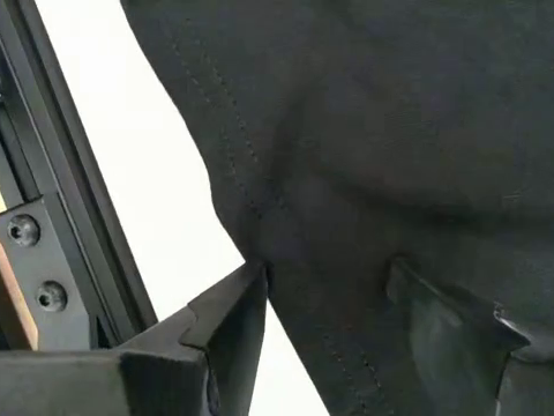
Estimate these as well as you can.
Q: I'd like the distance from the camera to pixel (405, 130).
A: Around 105 mm.
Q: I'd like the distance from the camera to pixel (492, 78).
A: Around 99 mm.
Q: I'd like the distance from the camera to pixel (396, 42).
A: Around 103 mm.
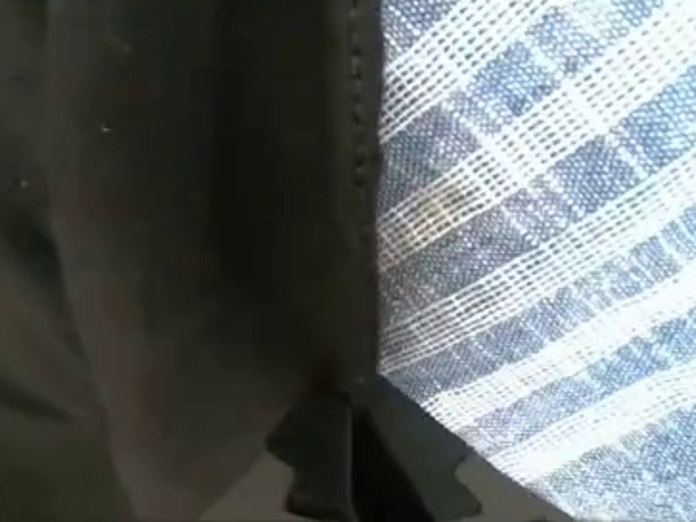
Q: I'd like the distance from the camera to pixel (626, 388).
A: Around 108 mm.
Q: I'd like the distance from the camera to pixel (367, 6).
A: Around 87 mm.
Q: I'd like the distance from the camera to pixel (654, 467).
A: Around 114 mm.
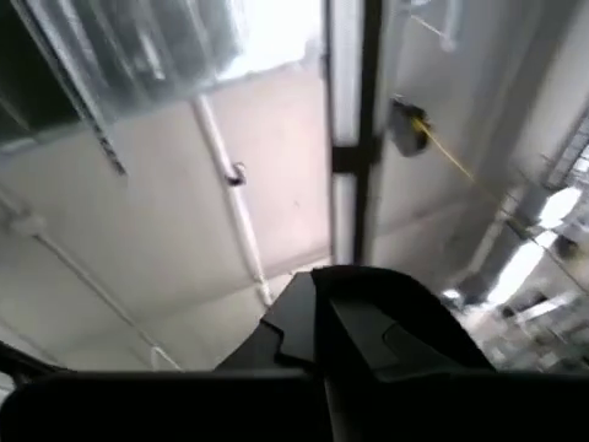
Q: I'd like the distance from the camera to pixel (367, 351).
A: Around 66 mm.
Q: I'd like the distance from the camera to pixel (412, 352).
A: Around 65 mm.
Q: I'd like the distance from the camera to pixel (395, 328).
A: Around 74 mm.
